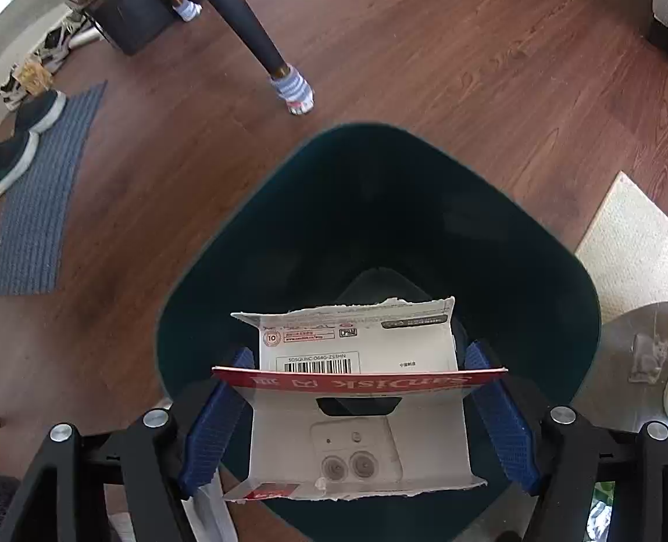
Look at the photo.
The scene depth at the point at column 193, row 107 is 0.61 m.
Out of the point at column 322, row 47 and the point at column 71, row 119, the one further from the camera is the point at column 71, row 119.
Taking depth into account, the point at column 322, row 47 and the point at column 203, row 96 are 0.26 m apart.
A string stretched from the point at column 121, row 312 to the point at column 234, row 109 would measure 0.41 m.
The depth of the point at column 234, row 109 exceeds that of the point at column 522, row 293 by 0.35 m.
